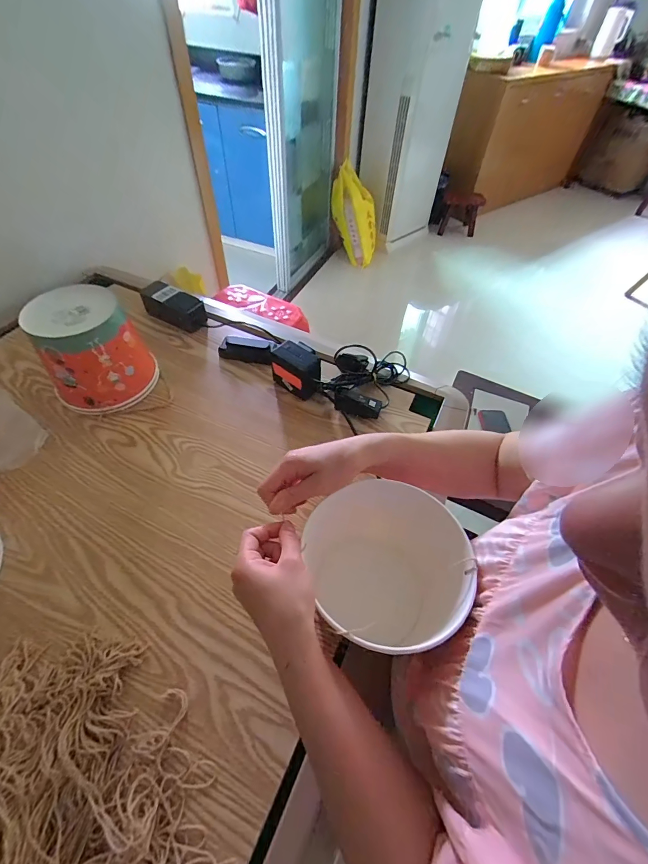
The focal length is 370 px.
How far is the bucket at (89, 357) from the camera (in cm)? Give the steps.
Opposite edges: (57, 288), (124, 408)
Real span ≈ 22.1 cm
Span in the image = √((124 − 57)² + (408 − 288)²) = 137 px
Distance from the camera = focal length × real span / span in the image = 370 × 22.1 / 137 = 59.7 cm
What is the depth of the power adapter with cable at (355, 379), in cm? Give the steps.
Opposite edges: (322, 382), (407, 381)
Real span ≈ 14.8 cm
Span in the image = √((407 − 322)² + (382 − 381)²) = 85 px
Distance from the camera = focal length × real span / span in the image = 370 × 14.8 / 85 = 64.4 cm
